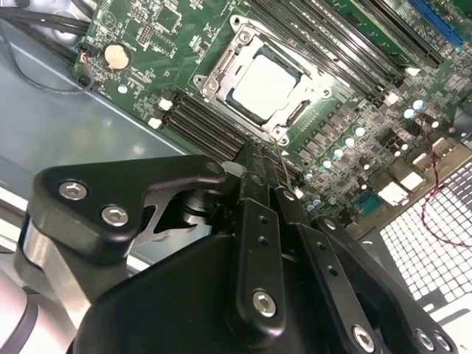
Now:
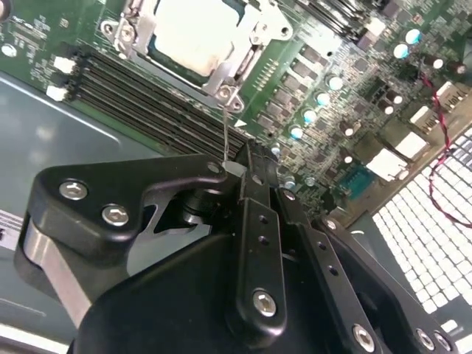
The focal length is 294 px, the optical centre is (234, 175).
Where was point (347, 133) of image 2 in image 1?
[365, 168]
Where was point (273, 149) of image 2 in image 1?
[307, 174]
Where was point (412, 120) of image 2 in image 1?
[414, 162]
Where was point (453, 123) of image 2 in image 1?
[443, 168]
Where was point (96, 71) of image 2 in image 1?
[184, 108]
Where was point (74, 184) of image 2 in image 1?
on the gripper
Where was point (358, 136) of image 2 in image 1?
[372, 170]
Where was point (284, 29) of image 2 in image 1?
[325, 91]
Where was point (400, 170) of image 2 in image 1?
[402, 198]
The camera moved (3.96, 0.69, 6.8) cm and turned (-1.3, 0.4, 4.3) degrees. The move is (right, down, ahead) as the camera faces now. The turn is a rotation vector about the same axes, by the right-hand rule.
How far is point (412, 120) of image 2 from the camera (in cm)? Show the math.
Same point in image 1: (414, 162)
Lens distortion: small
Without the rotation = (414, 162) rotated by (1.3, -0.4, -4.3) degrees = (410, 142)
Parallax in y = 142 − 120 = 22 px
Pixels from centre = 142 − 175 = -33 px
Depth = (focal length × move down − pixels from centre × move ahead) ÷ parallax = (294 × 0.69 − (-33) × 6.8) ÷ 22 = (202.86 − (-224.4)) ÷ 22 = 427.26 ÷ 22 = 19.4 cm
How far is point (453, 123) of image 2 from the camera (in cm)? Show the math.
Same point in image 1: (443, 168)
Lens distortion: small
Without the rotation = (443, 168) rotated by (1.3, -0.4, -4.3) degrees = (439, 146)
Parallax in y = 146 − 123 = 23 px
Pixels from centre = 146 − 175 = -29 px
Depth = (focal length × move down − pixels from centre × move ahead) ÷ parallax = (294 × 0.69 − (-29) × 6.8) ÷ 23 = (202.86 − (-197.2)) ÷ 23 = 400.06 ÷ 23 = 17.4 cm
